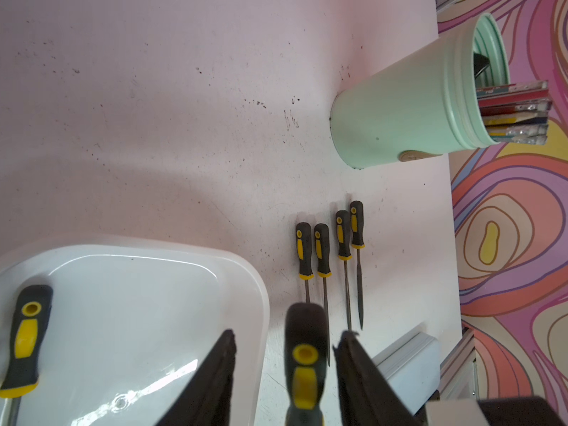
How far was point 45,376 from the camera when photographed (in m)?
0.163

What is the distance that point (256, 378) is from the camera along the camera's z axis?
0.664 feet

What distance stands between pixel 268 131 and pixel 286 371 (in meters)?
0.225

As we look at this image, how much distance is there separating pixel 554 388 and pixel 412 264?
16.27 inches

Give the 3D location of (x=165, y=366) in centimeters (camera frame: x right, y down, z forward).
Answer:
(-10.1, 12.2, 20.4)

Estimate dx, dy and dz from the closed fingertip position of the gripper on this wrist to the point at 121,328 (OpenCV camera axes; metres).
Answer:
(-0.127, 0.034, 0.091)

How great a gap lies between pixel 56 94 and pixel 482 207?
71.4cm

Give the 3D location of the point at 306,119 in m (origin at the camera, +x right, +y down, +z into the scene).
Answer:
(0.028, -0.109, 0.293)

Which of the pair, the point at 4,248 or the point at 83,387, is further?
the point at 83,387

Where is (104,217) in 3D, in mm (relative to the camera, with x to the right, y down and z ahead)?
(-136, 3, 182)

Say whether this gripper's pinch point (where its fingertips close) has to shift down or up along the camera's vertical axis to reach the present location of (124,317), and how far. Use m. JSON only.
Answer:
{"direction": "down", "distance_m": 0.027}

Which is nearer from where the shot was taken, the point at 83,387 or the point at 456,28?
the point at 83,387

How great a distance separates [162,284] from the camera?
0.202m

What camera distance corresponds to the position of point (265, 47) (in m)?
0.261

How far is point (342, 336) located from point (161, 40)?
25.1 cm

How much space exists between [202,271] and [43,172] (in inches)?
5.16

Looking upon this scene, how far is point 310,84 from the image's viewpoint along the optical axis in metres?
0.297

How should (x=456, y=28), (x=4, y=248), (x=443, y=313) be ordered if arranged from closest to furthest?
(x=4, y=248) < (x=456, y=28) < (x=443, y=313)

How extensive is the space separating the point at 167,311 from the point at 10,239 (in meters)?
0.111

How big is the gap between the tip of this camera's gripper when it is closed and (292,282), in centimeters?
18.7

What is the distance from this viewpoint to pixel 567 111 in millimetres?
412

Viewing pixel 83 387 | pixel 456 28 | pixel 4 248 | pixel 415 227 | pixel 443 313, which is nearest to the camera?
pixel 4 248

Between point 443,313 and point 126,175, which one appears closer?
point 126,175

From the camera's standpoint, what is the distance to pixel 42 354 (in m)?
0.162

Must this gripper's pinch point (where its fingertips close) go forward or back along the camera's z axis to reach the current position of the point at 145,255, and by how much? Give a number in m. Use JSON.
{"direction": "forward", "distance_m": 0.099}

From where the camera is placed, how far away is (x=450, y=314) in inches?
20.34

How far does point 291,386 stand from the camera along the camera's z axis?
86 millimetres
